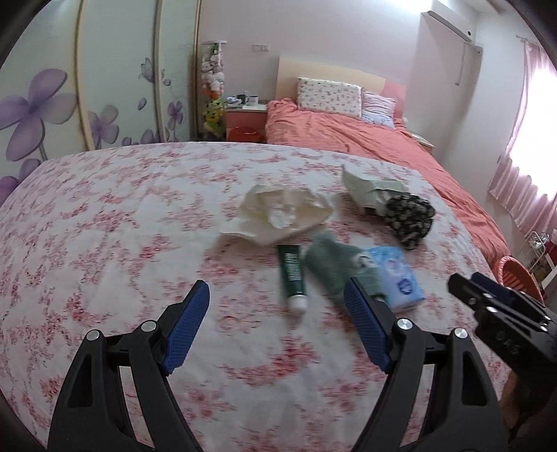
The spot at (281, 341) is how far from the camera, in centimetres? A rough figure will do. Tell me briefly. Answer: Close to 15 centimeters.
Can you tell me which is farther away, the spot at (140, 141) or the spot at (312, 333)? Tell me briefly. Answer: The farther one is the spot at (140, 141).
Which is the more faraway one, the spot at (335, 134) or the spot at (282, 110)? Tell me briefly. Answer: It's the spot at (282, 110).
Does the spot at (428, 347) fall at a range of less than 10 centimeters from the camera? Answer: yes
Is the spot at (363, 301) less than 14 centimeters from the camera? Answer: yes
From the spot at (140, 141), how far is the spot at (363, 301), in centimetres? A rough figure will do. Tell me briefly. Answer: The distance is about 160 centimeters.
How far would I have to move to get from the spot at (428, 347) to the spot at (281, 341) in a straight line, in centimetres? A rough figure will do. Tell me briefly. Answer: The distance is about 12 centimeters.
